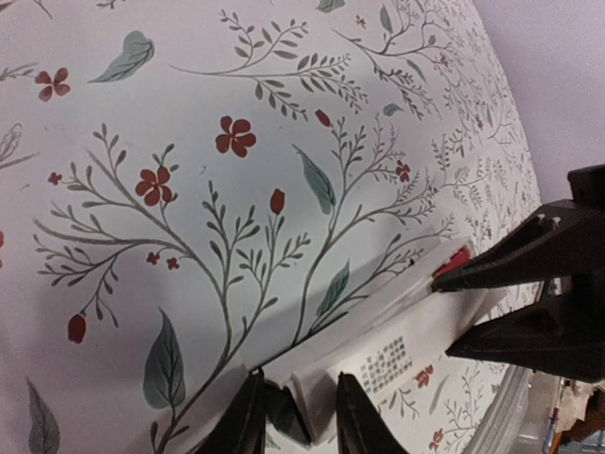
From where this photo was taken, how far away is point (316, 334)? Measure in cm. approximately 11.4 cm
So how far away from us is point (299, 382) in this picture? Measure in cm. approximately 8.8 cm
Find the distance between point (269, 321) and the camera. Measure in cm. approximately 11.4 cm
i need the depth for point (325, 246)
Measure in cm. approximately 13.4 cm
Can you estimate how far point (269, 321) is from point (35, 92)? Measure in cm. approximately 11.2 cm
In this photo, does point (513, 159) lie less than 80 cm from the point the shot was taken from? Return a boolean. true
